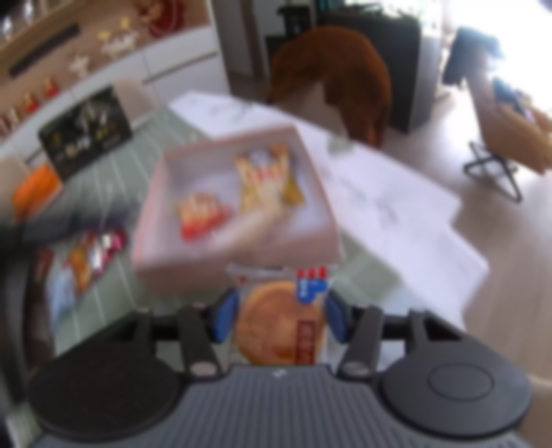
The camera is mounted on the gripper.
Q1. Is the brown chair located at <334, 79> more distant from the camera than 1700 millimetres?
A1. no

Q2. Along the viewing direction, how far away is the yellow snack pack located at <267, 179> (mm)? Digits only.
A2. 323

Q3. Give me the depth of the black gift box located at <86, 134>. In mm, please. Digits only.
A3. 461

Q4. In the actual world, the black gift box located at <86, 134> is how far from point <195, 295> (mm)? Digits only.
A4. 529

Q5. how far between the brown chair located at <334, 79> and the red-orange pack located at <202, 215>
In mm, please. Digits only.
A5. 742

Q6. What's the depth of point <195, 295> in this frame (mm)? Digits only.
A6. 258

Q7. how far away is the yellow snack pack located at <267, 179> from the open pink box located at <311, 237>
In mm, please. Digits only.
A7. 135

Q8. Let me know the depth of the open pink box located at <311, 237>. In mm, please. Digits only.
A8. 216

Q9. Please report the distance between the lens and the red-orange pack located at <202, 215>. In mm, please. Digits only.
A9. 309

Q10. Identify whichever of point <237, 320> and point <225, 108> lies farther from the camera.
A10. point <225, 108>

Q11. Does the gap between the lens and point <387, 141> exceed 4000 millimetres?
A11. no

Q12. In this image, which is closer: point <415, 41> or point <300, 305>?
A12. point <300, 305>

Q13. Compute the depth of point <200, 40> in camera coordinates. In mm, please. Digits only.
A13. 1062

